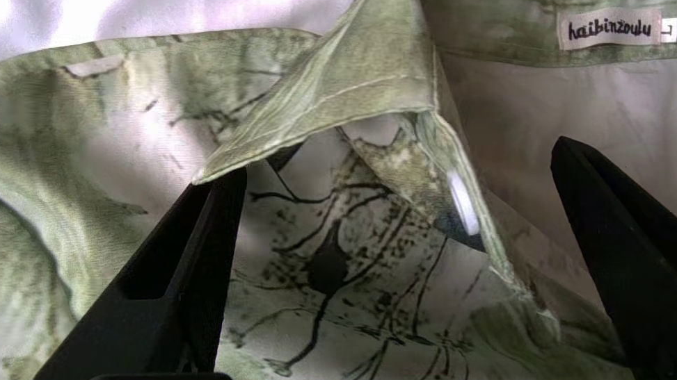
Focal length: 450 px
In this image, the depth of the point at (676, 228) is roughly 9.4 cm.
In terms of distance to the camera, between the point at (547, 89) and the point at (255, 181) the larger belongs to the point at (547, 89).
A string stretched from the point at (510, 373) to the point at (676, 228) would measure 7.4 cm.
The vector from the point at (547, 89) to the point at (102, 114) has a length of 15.9 cm.
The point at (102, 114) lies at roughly 13.5 cm from the camera.
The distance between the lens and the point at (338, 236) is 14.5 cm.
